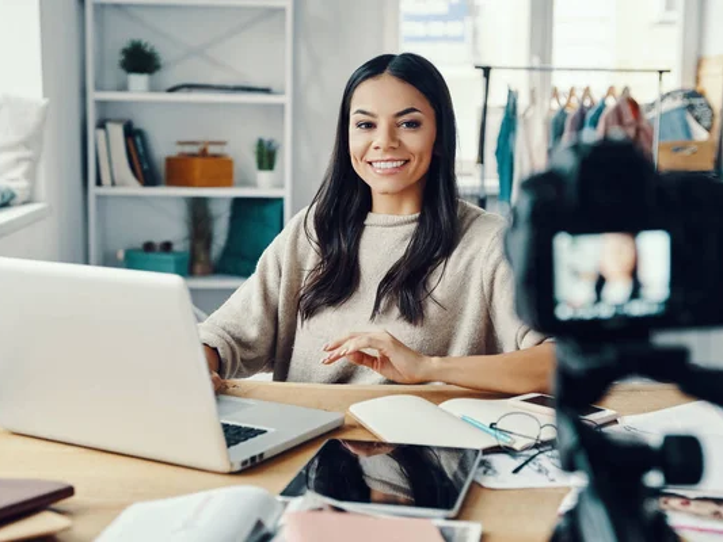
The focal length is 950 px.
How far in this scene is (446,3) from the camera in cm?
404

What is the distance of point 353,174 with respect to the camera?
1885 millimetres

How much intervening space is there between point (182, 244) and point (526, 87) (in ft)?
5.26

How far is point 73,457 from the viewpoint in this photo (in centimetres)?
113

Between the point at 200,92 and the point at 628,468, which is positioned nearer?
the point at 628,468

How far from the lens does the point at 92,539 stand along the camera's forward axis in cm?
90

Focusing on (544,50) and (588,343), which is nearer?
(588,343)

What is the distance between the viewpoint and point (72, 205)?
3.71m

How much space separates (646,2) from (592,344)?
3752mm

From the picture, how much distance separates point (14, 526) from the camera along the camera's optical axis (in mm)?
897

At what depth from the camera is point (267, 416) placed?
1266 mm

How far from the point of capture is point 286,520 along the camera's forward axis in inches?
34.6

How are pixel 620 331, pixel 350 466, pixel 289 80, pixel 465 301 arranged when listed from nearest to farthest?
pixel 620 331 < pixel 350 466 < pixel 465 301 < pixel 289 80

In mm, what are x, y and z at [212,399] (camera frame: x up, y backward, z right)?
(-136, -1009, -158)

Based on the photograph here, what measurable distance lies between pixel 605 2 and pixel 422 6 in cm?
78

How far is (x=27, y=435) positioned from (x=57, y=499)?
30 centimetres

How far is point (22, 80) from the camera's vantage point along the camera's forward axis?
323 centimetres

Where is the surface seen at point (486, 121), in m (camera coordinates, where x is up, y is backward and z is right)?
(0.61, -3.87, 0.50)

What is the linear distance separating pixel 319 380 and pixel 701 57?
109 inches

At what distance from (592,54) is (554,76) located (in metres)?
0.18

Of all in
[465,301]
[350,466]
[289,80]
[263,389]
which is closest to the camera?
[350,466]

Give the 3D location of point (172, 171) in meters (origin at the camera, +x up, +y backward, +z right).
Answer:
(0.40, -3.84, -0.76)
